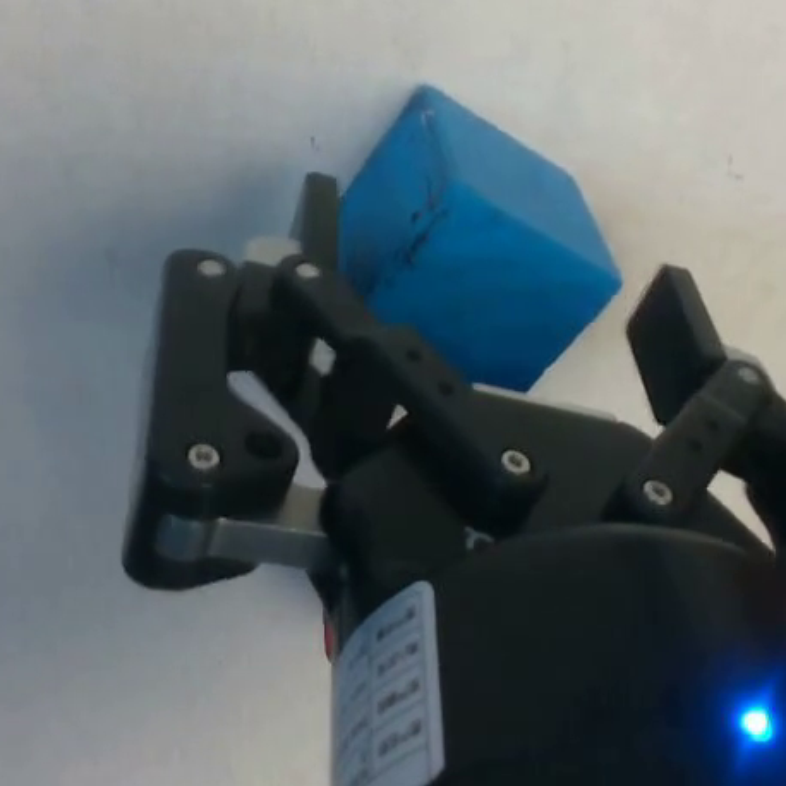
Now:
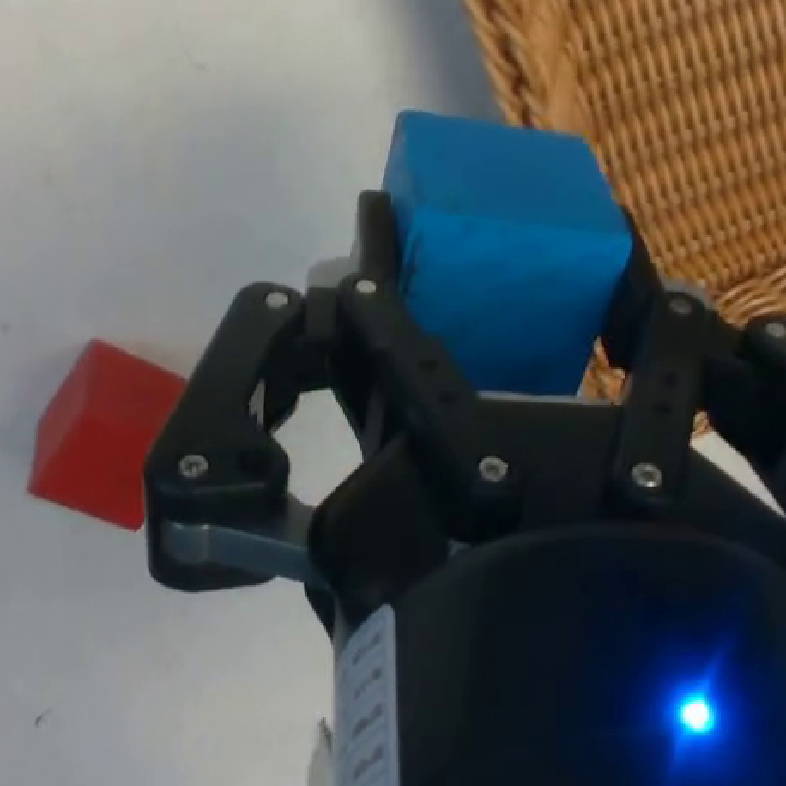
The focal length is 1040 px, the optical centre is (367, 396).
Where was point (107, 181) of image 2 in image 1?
hidden
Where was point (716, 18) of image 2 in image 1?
out of view
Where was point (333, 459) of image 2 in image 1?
hidden
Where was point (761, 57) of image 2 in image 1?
out of view
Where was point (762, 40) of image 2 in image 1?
out of view
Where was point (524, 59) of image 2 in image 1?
out of view
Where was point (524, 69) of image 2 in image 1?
out of view
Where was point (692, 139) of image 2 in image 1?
out of view
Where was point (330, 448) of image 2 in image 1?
hidden
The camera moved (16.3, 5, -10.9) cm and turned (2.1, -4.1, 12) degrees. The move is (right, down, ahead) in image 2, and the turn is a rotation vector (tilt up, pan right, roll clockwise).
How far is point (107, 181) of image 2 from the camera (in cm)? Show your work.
Same point in image 1: hidden, so can't triangulate
Depth by eye ≈ 39.7 cm
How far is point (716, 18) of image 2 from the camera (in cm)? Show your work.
Same point in image 1: out of view, so can't triangulate
Depth by eye ≈ 38.4 cm
